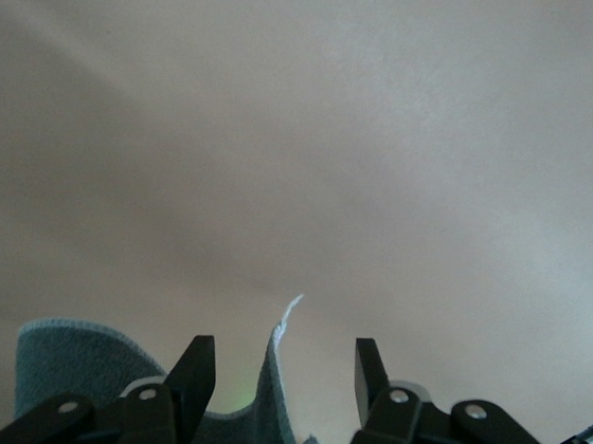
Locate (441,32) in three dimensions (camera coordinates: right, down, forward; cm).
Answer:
(14.7, -19.4, 40.9)

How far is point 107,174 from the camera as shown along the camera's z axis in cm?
42.8

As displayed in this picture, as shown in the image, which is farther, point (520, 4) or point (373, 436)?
point (520, 4)

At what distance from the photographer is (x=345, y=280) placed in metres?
0.57

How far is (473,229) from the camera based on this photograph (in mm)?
569

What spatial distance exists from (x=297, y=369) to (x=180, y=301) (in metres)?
0.23

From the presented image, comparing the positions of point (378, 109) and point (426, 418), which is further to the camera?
point (378, 109)

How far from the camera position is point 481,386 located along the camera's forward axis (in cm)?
80.5

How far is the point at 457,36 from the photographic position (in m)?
0.41

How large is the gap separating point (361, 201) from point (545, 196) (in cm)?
27.5

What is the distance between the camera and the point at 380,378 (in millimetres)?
127

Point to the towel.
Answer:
(256, 414)

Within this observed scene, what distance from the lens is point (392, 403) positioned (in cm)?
11.1

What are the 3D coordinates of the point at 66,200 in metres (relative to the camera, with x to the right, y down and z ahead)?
(-0.241, -0.023, 0.436)

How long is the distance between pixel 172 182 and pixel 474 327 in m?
0.55

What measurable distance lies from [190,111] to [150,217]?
13.2 centimetres

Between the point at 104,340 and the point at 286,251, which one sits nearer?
the point at 104,340

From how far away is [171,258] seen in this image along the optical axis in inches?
19.67
